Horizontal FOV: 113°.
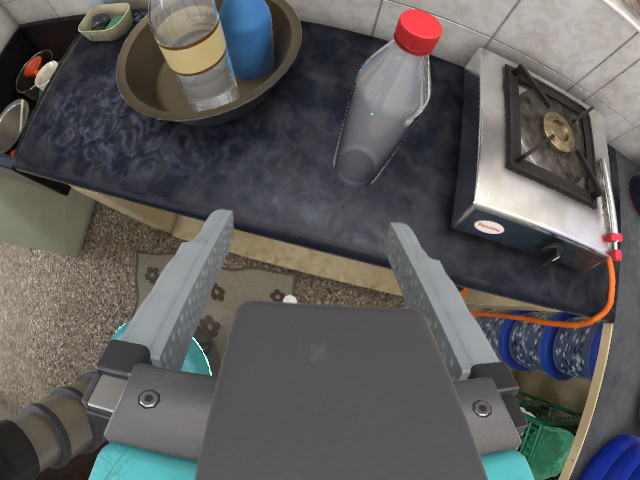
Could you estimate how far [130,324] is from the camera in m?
0.08

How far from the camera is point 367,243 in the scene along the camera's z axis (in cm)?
46.0

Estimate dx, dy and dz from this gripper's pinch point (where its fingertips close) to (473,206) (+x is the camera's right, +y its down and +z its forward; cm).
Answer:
(20.7, -3.9, 22.7)

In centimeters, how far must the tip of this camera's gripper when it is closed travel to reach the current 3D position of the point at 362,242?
29.9

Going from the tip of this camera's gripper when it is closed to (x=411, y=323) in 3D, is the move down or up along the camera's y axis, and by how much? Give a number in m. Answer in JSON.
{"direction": "down", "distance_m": 0.018}

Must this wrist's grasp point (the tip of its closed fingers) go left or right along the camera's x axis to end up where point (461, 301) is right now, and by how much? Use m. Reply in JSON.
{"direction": "right", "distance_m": 0.056}

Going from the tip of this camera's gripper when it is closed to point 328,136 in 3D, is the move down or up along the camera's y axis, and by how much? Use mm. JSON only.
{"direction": "up", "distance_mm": 154}

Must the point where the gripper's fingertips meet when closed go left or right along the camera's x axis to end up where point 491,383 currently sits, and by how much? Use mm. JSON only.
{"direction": "right", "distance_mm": 44}

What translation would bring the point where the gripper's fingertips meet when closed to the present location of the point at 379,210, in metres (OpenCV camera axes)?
(0.092, -0.038, 0.301)

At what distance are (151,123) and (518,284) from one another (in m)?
0.67

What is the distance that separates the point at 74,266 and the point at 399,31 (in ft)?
5.10

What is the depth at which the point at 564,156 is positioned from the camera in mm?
415

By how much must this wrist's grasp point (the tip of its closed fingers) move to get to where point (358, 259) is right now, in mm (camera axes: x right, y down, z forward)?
(60, 33, 298)

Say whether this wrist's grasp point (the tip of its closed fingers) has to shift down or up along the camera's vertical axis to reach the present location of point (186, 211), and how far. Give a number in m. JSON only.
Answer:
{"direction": "up", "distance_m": 0.037}

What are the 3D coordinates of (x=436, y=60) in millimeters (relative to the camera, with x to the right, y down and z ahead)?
(221, -341, 525)

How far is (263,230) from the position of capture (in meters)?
0.46

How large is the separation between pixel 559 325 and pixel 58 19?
1433mm

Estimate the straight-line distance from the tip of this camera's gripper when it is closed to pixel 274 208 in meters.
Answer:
0.30

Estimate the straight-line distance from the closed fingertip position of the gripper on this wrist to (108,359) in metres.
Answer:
0.12

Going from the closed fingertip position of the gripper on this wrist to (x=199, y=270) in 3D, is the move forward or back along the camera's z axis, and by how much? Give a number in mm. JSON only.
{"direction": "back", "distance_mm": 58}
